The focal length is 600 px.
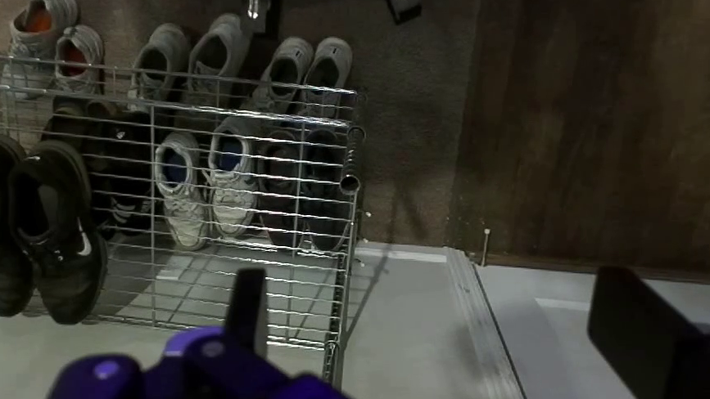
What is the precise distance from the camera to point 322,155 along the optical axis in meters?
1.405

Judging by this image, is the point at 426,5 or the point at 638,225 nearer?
the point at 426,5

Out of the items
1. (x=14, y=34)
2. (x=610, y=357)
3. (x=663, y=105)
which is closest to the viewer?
(x=610, y=357)

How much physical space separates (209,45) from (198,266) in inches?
20.18

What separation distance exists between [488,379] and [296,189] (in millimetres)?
609

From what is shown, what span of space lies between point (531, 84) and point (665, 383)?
147.3 centimetres

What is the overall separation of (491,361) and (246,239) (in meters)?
0.679

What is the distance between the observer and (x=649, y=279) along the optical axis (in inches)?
62.80

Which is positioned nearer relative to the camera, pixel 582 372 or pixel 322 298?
pixel 582 372

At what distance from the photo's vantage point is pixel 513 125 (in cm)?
154.9

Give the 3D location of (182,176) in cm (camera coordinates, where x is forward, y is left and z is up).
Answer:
(132.6, 38.6, 5.2)

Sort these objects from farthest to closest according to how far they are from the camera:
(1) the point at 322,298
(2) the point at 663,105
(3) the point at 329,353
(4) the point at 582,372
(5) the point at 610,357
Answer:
(2) the point at 663,105 → (1) the point at 322,298 → (4) the point at 582,372 → (3) the point at 329,353 → (5) the point at 610,357

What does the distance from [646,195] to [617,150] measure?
0.152 metres

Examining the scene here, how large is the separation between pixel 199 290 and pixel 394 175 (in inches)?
23.46

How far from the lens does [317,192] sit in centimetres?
138.5

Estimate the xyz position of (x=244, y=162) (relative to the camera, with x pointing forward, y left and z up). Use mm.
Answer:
(1318, 244, 81)

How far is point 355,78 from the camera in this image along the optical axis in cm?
151.9

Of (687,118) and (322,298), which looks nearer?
(322,298)

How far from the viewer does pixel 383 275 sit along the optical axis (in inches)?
56.89

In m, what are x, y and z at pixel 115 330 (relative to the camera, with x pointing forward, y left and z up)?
(1.094, 0.450, -0.247)

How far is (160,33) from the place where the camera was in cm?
143.2

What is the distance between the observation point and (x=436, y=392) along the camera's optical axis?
1.006 m

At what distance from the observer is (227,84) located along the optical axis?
4.581ft
